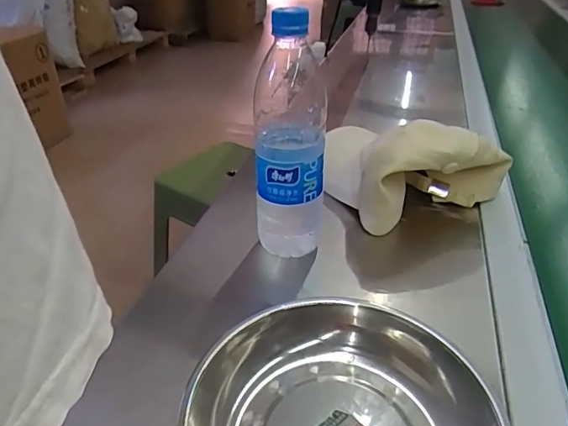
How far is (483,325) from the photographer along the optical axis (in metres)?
0.54

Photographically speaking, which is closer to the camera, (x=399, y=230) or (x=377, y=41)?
(x=399, y=230)

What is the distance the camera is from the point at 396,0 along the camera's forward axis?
1774 mm

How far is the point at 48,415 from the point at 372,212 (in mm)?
356

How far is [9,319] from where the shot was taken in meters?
0.17

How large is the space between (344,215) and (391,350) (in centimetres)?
26.1

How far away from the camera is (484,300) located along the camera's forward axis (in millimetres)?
546

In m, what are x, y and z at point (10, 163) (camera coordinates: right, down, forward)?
(-0.100, -0.018, 0.171)

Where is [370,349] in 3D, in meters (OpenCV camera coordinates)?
(0.062, 0.098, 0.346)

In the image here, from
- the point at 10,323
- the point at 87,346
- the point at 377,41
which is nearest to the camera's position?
the point at 10,323

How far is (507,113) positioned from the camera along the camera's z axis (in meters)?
0.81

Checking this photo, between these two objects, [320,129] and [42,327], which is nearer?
[42,327]

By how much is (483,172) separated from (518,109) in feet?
1.16

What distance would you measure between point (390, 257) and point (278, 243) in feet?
0.63

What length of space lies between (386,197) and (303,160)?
112 mm

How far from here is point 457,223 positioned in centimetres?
55.9

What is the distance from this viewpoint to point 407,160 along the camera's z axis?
45.6cm

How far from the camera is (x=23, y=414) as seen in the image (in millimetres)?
168

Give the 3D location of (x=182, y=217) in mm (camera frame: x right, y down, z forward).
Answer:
(-239, 9, 1115)

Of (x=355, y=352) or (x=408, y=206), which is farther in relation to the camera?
(x=408, y=206)

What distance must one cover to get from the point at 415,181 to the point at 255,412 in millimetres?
335

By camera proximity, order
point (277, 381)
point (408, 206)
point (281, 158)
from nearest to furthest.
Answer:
point (277, 381), point (281, 158), point (408, 206)

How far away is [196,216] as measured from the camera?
3.604 feet
